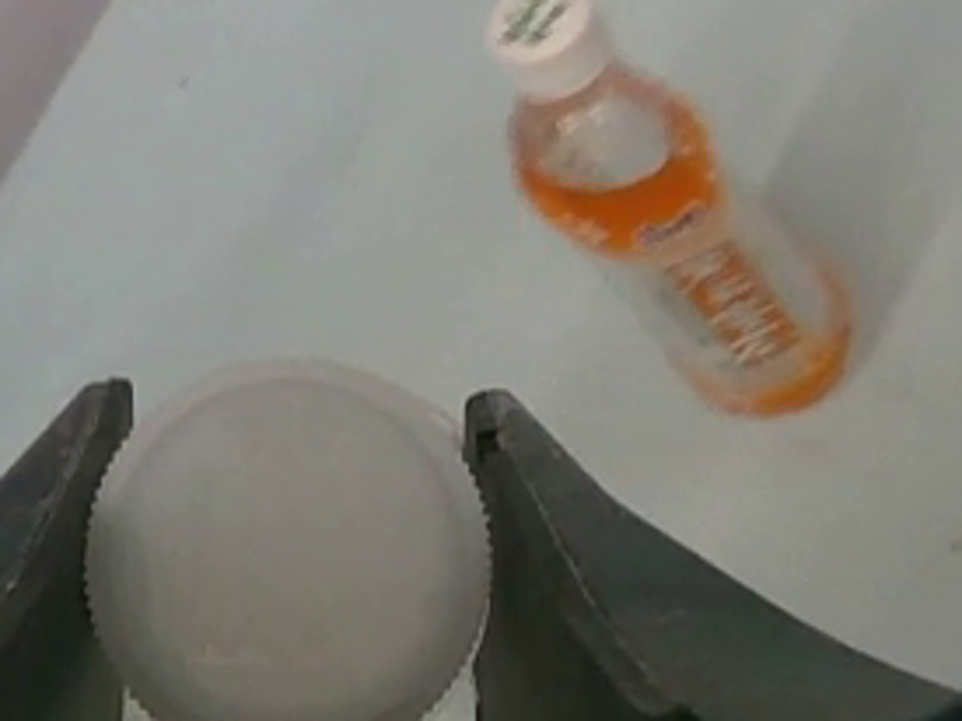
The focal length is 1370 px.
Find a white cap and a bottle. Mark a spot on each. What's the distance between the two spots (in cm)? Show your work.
White cap: pixel (547, 33), depth ≈ 35.2 cm
Bottle: pixel (617, 166), depth ≈ 37.0 cm
Offset across the image ≈ 4.0 cm
Depth offset = 37.0 - 35.2 = 1.8 cm
Distance = √(offset across the image² + depth offset²) = √(4.0² + 1.8²) = 4.4 cm
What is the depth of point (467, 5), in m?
0.680
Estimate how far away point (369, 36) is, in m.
0.709
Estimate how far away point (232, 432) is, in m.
0.112
